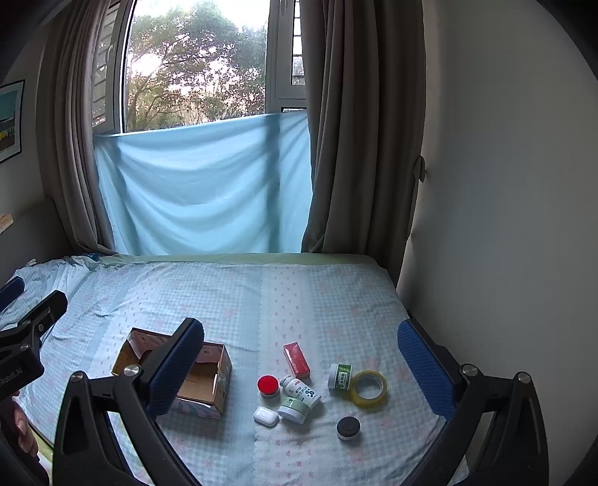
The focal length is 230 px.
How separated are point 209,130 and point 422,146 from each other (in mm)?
970

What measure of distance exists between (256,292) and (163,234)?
781mm

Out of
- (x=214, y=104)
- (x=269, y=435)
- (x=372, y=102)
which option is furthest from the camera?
(x=214, y=104)

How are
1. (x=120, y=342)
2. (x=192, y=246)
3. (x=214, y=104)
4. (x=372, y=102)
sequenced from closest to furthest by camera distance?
(x=120, y=342)
(x=372, y=102)
(x=214, y=104)
(x=192, y=246)

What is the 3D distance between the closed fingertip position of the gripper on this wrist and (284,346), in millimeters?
520

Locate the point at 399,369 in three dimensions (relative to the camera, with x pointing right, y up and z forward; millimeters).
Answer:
(287, -323, 552)

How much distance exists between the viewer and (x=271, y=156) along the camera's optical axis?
1010 mm

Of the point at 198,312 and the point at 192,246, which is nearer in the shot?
the point at 198,312

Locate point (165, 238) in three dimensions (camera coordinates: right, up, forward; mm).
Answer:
(-790, 106, 1192)

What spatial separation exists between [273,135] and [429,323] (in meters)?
1.069

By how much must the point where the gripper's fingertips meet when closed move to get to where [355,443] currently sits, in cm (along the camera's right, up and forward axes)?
(12.9, -39.7, 26.0)

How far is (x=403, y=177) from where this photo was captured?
84.8cm

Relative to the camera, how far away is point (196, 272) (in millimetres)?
903

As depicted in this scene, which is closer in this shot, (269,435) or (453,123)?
(269,435)

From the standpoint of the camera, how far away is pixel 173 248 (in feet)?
4.025

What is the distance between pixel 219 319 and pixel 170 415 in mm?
366

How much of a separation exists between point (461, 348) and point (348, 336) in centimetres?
40.8

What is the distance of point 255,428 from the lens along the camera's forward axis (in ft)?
1.402

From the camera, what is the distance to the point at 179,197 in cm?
107.2

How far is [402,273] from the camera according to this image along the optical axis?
3.456ft

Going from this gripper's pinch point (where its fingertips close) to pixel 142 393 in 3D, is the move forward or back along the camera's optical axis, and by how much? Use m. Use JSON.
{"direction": "back", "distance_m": 0.072}

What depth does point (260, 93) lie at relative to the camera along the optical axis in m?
0.875

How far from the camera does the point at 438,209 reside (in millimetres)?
750

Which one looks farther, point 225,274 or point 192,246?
point 192,246

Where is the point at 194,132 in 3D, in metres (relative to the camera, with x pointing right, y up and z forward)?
(-0.504, 0.599, 0.907)

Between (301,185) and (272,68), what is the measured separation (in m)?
0.613

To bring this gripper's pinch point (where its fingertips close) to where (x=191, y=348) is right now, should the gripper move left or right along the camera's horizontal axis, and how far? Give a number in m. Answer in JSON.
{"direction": "left", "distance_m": 0.052}
